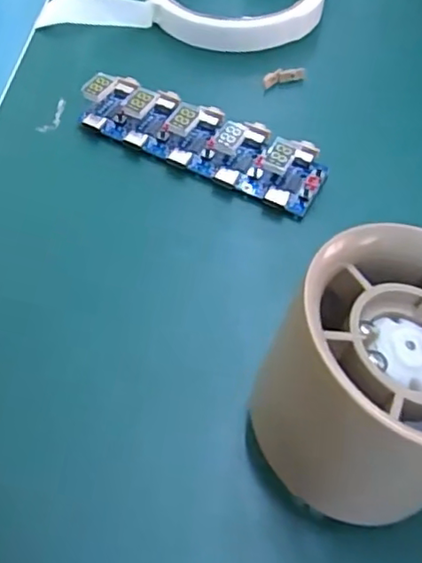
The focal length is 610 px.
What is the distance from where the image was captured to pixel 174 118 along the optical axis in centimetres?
24.5

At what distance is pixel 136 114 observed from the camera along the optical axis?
0.251m

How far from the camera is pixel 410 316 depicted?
0.160m

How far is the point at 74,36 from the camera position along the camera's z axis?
299 millimetres

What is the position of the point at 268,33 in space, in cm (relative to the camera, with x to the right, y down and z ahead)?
(2.8, -12.2, 28.7)

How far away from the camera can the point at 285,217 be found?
0.778 feet

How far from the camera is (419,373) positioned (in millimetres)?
151

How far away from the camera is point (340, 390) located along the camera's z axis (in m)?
0.132

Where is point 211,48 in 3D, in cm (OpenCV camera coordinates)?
(0.0, -11.9, 29.6)

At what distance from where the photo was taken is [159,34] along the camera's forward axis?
30.2cm

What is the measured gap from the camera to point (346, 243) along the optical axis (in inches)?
6.23
